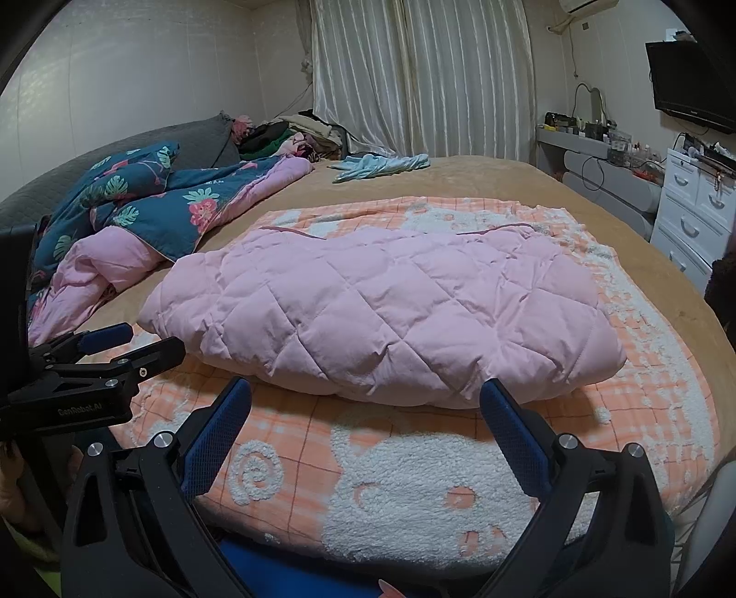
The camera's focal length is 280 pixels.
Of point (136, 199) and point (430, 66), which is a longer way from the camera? point (430, 66)
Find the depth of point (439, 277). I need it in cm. 29.3
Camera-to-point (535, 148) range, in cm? 220.2
